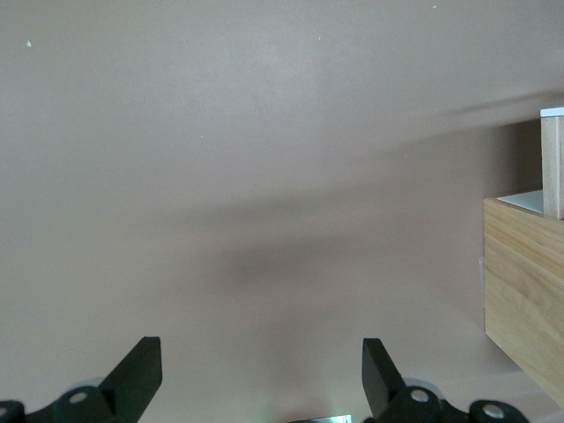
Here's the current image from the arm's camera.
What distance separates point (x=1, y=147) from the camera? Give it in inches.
19.9 inches

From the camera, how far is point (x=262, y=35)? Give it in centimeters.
47.5 centimeters

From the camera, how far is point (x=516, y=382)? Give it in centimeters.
64.7 centimeters

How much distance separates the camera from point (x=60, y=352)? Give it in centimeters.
60.1 centimeters

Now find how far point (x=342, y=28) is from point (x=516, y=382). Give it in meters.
0.707 meters

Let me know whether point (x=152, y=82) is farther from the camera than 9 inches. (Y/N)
Y

